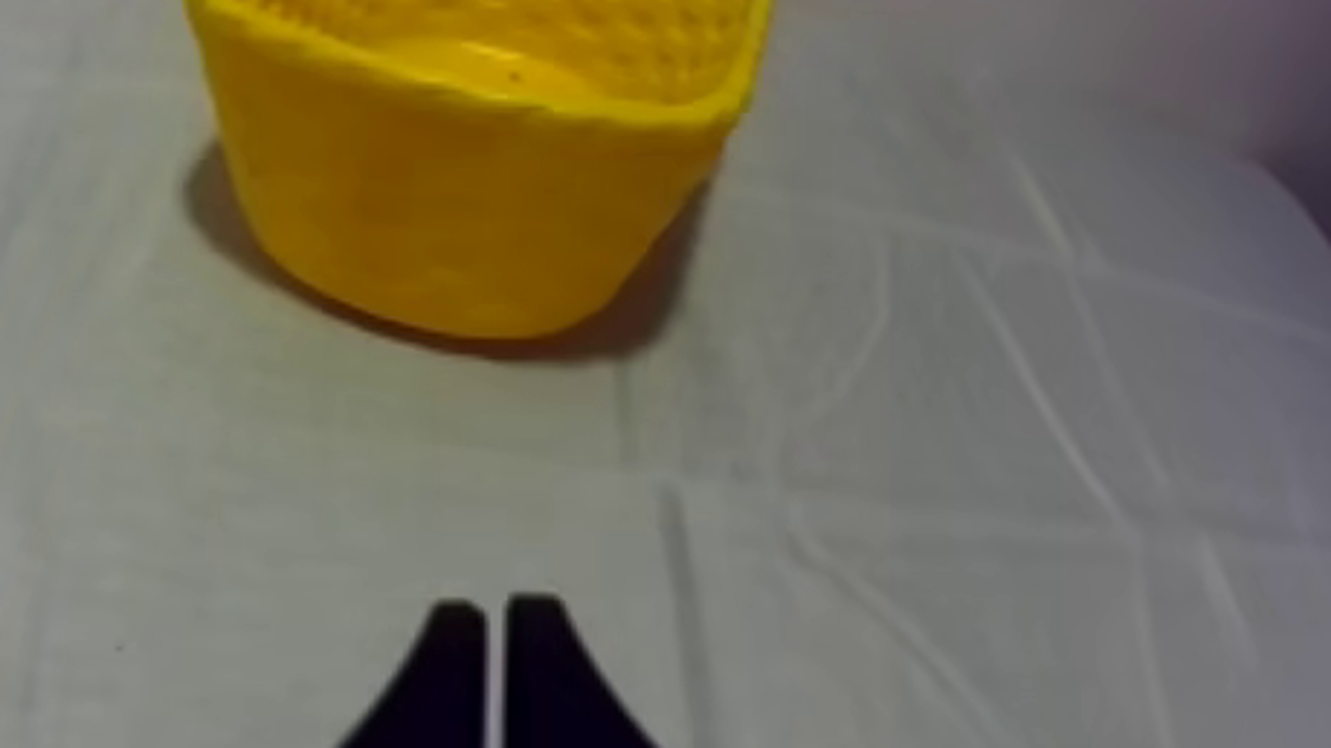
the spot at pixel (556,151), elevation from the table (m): 0.093
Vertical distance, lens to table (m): 0.261
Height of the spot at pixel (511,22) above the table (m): 0.021
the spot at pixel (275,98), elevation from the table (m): 0.084
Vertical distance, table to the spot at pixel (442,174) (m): 0.077
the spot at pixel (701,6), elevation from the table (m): 0.067
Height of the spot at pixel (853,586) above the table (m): 0.000
